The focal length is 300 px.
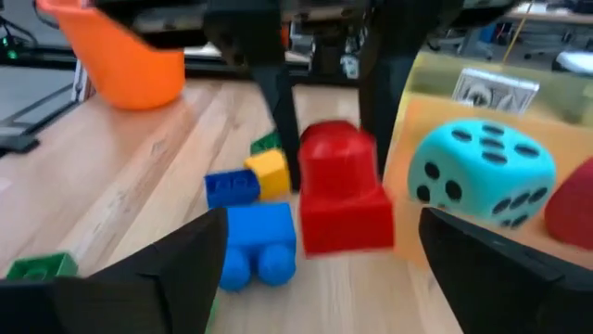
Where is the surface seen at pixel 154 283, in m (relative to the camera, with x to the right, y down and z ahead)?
(-0.029, 0.023, 0.060)

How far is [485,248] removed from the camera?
0.075m

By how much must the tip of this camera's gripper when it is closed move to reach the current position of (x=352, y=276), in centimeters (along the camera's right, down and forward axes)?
(3.0, 6.1, 11.6)

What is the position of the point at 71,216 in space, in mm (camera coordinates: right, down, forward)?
(-196, 41, 258)

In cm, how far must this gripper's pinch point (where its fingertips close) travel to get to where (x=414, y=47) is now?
7.7

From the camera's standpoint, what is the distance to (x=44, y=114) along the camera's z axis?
39.1 centimetres

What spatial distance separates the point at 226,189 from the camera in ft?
0.866

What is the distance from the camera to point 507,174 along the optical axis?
20.6cm

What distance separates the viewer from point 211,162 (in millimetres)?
329

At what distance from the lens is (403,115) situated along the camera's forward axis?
0.341 metres

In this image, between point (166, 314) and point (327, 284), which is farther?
point (327, 284)

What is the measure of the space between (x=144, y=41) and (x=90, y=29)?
0.807 ft

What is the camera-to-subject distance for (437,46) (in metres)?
3.356

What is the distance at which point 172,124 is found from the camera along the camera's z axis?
388 mm

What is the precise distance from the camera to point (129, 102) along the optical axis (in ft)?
1.308

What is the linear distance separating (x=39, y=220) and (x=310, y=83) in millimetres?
397

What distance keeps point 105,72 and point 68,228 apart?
211 millimetres

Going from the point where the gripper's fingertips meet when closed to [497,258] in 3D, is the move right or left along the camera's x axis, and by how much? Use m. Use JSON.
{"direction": "right", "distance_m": 0.037}

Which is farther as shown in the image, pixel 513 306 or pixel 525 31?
pixel 525 31

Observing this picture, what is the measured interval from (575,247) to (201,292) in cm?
30.2

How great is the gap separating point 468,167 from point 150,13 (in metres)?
0.216

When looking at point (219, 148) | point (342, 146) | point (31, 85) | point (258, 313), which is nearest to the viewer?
point (342, 146)

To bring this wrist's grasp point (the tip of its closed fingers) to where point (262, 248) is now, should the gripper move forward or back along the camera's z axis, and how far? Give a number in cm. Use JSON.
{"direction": "forward", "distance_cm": 10.0}

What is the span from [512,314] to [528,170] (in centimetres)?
18.5

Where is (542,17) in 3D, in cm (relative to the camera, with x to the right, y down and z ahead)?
(135.1, -84.1, 164.8)

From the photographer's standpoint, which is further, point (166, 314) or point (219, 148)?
point (219, 148)

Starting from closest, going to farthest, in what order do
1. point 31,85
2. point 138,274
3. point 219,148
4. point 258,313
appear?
point 138,274, point 258,313, point 219,148, point 31,85
